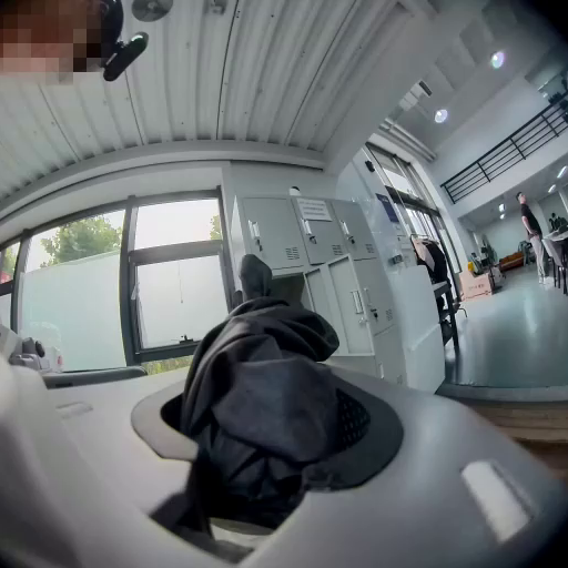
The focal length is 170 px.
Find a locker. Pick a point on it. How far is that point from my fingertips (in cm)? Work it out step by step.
Where the fingertips would meet: at (254, 360), depth: about 10.7 cm
Locker: at (270, 225), depth: about 82.7 cm
Forward = object depth - fingertip depth = 82.7 - 10.7 = 72.0 cm
Right of the fingertips: about 3.1 cm
Down from the fingertips: about -34.0 cm
Total distance = sqrt(forward^2 + right^2 + down^2) = sqrt(72.0^2 + 3.1^2 + (-34.0)^2) = 79.7 cm
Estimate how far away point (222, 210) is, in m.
1.577
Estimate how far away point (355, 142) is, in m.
1.256
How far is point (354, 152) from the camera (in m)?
1.379
